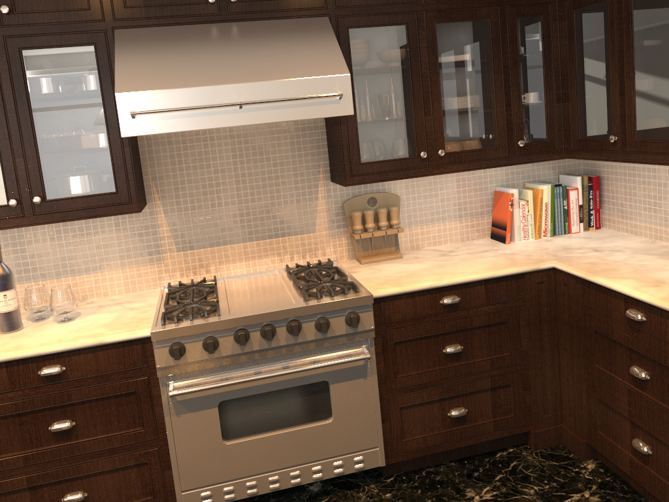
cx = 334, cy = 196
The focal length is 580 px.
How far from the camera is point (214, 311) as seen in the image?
2.42 m

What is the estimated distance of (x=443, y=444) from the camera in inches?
105

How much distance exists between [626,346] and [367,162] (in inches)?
52.9

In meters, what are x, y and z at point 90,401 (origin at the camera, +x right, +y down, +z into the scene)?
(-0.97, 0.81, 2.29)

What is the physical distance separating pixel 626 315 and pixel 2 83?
105 inches

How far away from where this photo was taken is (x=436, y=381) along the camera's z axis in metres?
2.63

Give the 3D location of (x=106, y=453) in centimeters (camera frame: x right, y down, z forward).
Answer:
(-92, 103, 232)

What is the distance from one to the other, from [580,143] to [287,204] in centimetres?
151

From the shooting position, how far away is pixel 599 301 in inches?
95.1

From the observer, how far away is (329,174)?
3.03 m

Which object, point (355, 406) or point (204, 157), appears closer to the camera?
point (355, 406)

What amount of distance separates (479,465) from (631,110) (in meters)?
1.75

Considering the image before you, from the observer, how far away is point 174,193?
9.38 ft

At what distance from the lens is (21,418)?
7.36ft

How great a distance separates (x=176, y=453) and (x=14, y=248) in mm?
1236

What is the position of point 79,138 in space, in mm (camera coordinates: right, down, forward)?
(-1089, -248, 2462)

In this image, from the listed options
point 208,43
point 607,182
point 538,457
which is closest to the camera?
point 208,43

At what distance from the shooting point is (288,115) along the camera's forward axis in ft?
7.71

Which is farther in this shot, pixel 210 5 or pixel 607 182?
pixel 607 182

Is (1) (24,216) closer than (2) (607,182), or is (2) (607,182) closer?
(1) (24,216)

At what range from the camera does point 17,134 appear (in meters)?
2.40

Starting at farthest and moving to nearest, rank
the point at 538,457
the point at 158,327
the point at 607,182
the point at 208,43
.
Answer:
the point at 607,182
the point at 538,457
the point at 208,43
the point at 158,327

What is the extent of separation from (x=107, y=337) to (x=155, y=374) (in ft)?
0.81
